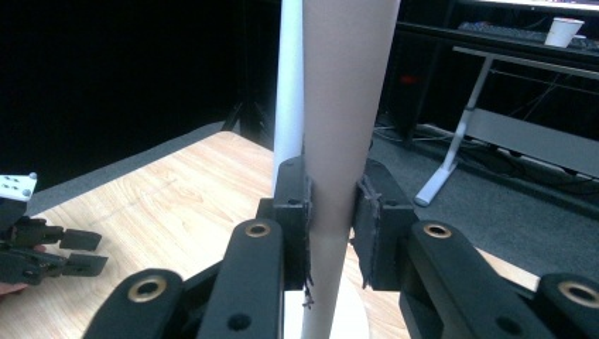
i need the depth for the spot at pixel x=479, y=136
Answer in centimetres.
approx. 154.1 cm
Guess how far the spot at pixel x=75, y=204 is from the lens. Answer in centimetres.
approx. 48.8 cm
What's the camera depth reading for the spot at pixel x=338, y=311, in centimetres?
approx. 35.6 cm
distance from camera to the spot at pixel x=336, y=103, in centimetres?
approx. 7.2 cm
